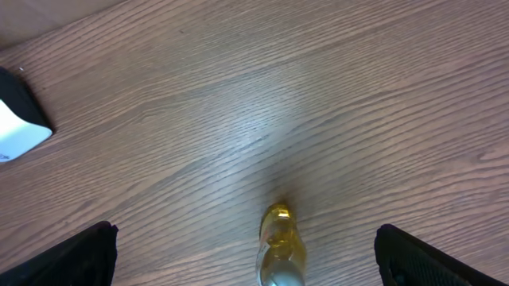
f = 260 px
Tell me how much farther the gripper must advance to line up with the white barcode scanner.
Answer:
233 mm
Along the approach axis, how far is the bottle ahead of the jaws?
Answer:
75 mm
How much higher or lower than the tool line is the bottle, as seen by the wrist camera?
Answer:
Down 91 mm
How far across, left or right, is the white barcode scanner from the jaws?
Answer:
Left 294 mm
How far is the bottle displaced sideways from the gripper fingers?
Answer:
Right 23 mm
